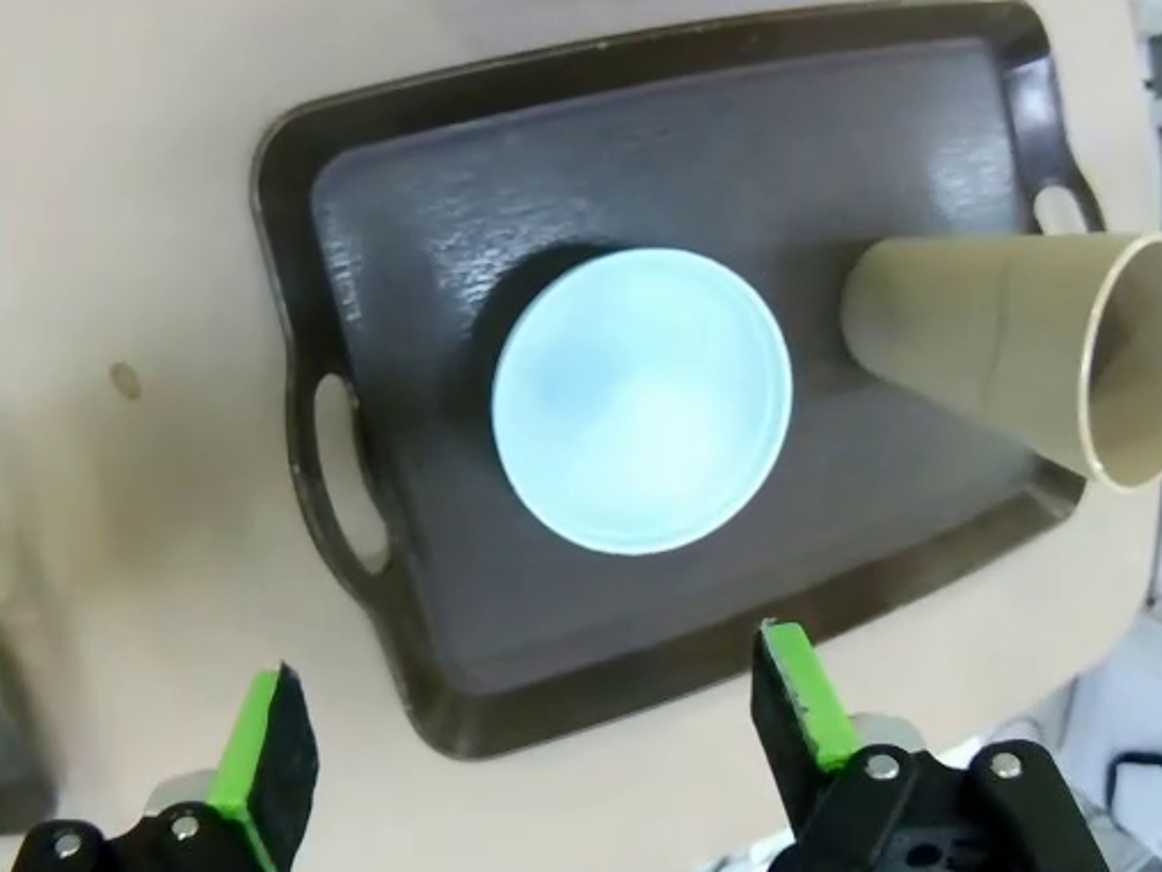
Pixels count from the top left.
How broad is the light blue bowl, in centimetres? A rough figure will do.
13 cm
For the log: distance between the light blue bowl near (641,399) and the tan tumbler near (1037,355), in centimetres? A rough figure will do.
15 cm
